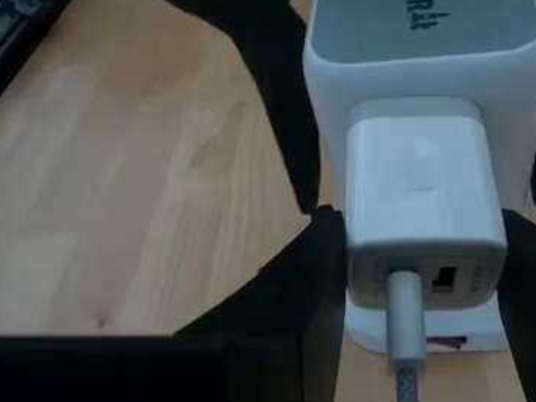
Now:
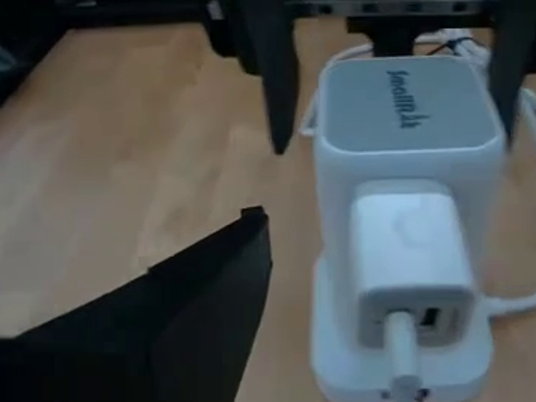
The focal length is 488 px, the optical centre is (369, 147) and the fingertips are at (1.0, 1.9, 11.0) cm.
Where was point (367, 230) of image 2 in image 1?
[363, 167]
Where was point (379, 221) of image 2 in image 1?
[378, 153]
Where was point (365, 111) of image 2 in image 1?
[368, 11]
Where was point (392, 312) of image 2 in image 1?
[395, 271]
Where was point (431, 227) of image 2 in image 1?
[447, 161]
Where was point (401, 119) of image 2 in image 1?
[413, 19]
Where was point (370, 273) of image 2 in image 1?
[361, 224]
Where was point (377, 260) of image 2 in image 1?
[372, 207]
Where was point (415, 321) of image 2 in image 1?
[423, 283]
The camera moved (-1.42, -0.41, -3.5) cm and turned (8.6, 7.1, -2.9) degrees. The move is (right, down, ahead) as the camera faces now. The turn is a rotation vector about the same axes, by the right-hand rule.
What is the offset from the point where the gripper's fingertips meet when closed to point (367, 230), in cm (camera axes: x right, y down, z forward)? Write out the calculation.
In image 1: (363, 167)
Lens distortion: small
Without the rotation = (363, 167) rotated by (-8.6, -7.1, 2.9) degrees = (298, 240)
Shift in x = 298 − 367 = -69 px
Pixels from centre = 298 − 369 = -71 px
Depth = (focal length × move right − pixels from centre × move ahead) ÷ shift = (488 × (-1.42) − (-71) × (-3.5)) ÷ (-69) = (-692.96 − 248.5) ÷ (-69) = -941.46 ÷ (-69) = 13.6 cm
Right of the camera = (x − centre x) × depth ÷ focal length = (367 − 369) × 13.6 ÷ 488 = -0.1 cm
Down from the camera = (y − centre y) × depth ÷ focal length = (230 − 147) × 13.6 ÷ 488 = 2.3 cm
From the fingertips = (right, down, depth) − fingertips = (-0.1, 2.3, 13.6) − (1.0, 1.9, 11.0) = (-1.1, 0.4, 2.6) cm
Would the fingertips close on that exact spot? no
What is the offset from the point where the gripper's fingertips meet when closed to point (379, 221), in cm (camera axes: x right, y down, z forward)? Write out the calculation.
In image 1: (378, 153)
Lens distortion: small
Without the rotation = (378, 153) rotated by (-8.6, -7.1, 2.9) degrees = (315, 226)
Shift in x = 315 − 379 = -64 px
Pixels from centre = 315 − 369 = -54 px
Depth = (focal length × move right − pixels from centre × move ahead) ÷ shift = (488 × (-1.42) − (-54) × (-3.5)) ÷ (-64) = (-692.96 − 189) ÷ (-64) = -881.96 ÷ (-64) = 13.8 cm
Right of the camera = (x − centre x) × depth ÷ focal length = (379 − 369) × 13.8 ÷ 488 = 0.3 cm
Down from the camera = (y − centre y) × depth ÷ focal length = (221 − 147) × 13.8 ÷ 488 = 2.1 cm
From the fingertips = (right, down, depth) − fingertips = (0.3, 2.1, 13.8) − (1.0, 1.9, 11.0) = (-0.7, 0.2, 2.8) cm
Would the fingertips close on that exact spot? no
